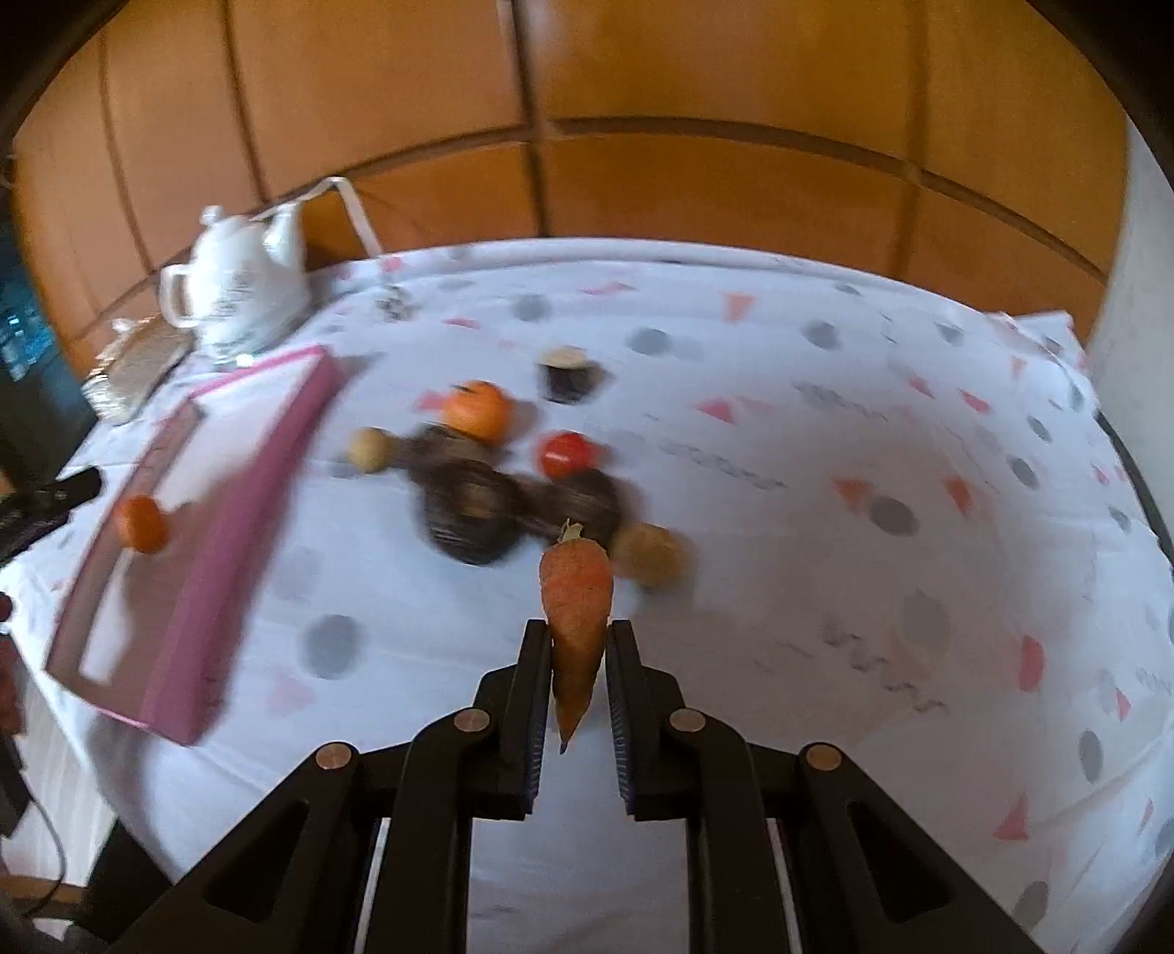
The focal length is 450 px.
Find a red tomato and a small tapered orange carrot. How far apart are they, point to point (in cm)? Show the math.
Red tomato: pixel (564, 452), depth: about 21.5 cm
Small tapered orange carrot: pixel (577, 568), depth: about 12.4 cm
Difference in the image plane: about 4.4 cm
Depth difference = 21.5 - 12.4 = 9.1 cm
Total distance = sqrt(difference in the image plane^2 + depth difference^2) = sqrt(4.4^2 + 9.1^2) = 10.1 cm
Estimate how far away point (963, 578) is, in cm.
16.7
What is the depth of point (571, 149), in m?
0.340
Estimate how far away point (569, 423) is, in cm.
26.0
